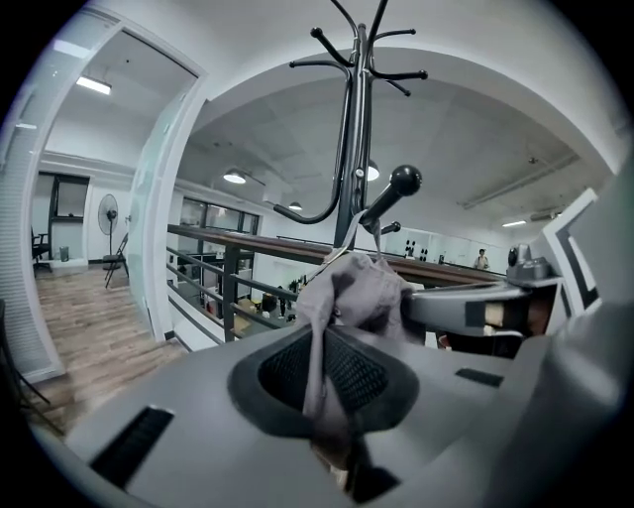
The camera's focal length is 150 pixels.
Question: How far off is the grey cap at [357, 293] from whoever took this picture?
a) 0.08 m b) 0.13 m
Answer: b)

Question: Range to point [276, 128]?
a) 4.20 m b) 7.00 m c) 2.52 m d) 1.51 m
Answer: c)

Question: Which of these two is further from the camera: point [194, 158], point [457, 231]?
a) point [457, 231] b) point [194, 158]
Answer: a)

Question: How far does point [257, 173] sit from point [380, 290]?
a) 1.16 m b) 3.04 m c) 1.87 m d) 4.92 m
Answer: d)

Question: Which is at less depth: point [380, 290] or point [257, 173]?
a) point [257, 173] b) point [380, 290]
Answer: b)

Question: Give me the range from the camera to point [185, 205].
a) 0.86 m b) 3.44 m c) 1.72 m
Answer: b)

